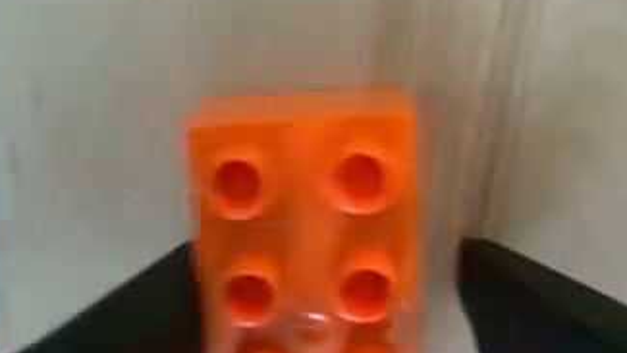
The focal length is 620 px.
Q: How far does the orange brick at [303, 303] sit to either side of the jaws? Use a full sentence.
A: Taken left-right from the claw, the orange brick at [303, 303] is located 0.9 cm left.
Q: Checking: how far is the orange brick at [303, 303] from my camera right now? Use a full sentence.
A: From the lens, the orange brick at [303, 303] is about 8.4 cm away.
